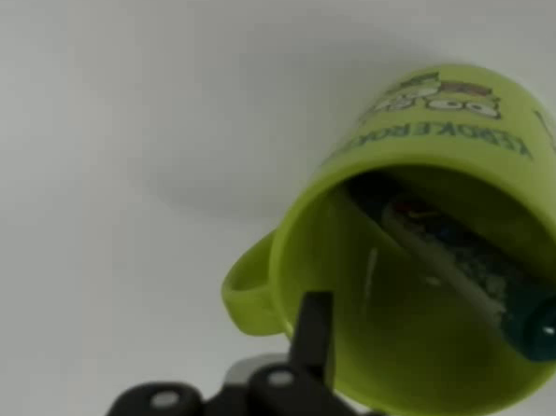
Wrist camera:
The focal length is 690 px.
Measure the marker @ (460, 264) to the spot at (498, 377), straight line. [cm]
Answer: ~3.9 centimetres
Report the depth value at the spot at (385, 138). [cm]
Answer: That's 17.1 centimetres.
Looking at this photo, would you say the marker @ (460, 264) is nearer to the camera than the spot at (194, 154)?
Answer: yes
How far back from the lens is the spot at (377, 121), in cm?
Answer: The camera is 19.2 centimetres from the spot at (377, 121).
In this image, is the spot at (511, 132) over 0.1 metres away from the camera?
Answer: yes
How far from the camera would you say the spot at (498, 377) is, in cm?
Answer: About 18.5 centimetres from the camera.
